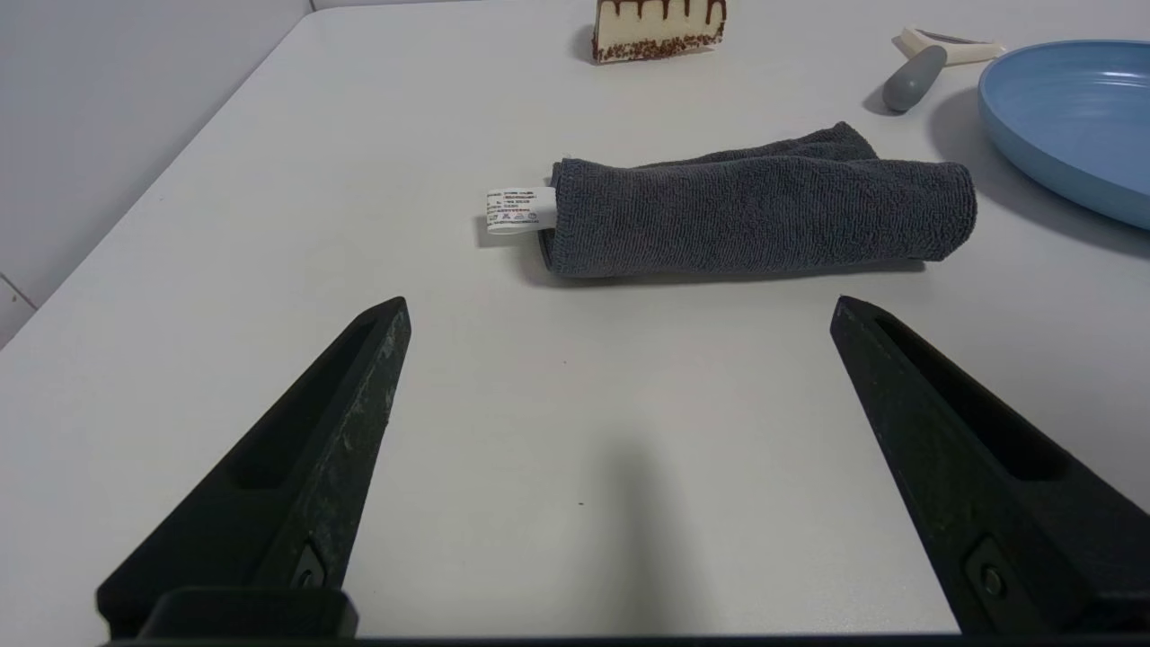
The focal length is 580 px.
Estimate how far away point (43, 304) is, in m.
0.281
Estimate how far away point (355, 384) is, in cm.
9.5
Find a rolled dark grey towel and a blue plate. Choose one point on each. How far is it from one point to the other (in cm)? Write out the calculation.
Rolled dark grey towel: at (755, 211), depth ≈ 22.9 cm
Blue plate: at (1032, 144), depth ≈ 27.0 cm
Difference across the image ≈ 15.0 cm
Depth difference = 27.0 - 22.9 = 4.1 cm
Distance = √(difference across the image² + depth difference²) = √(15.0² + 4.1²) = 15.6 cm
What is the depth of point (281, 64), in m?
0.448
